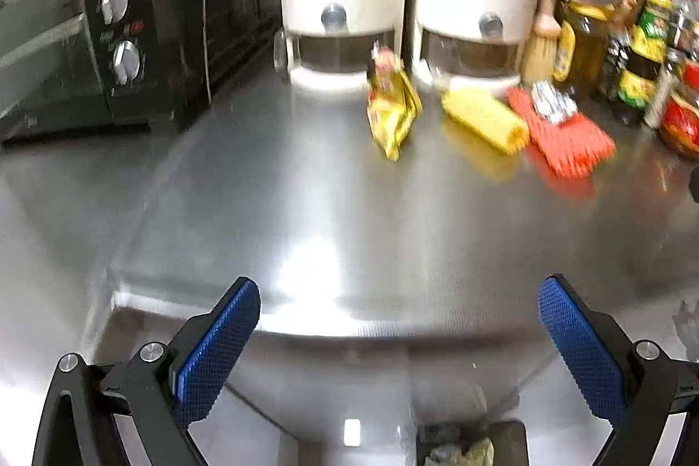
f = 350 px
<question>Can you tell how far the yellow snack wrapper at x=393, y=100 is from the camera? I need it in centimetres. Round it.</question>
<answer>30 centimeters</answer>
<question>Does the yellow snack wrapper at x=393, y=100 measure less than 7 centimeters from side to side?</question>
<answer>yep</answer>
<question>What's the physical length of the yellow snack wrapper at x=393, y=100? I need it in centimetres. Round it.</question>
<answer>9 centimeters</answer>
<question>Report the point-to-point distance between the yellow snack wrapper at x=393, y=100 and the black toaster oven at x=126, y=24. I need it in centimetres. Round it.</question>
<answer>28 centimeters</answer>
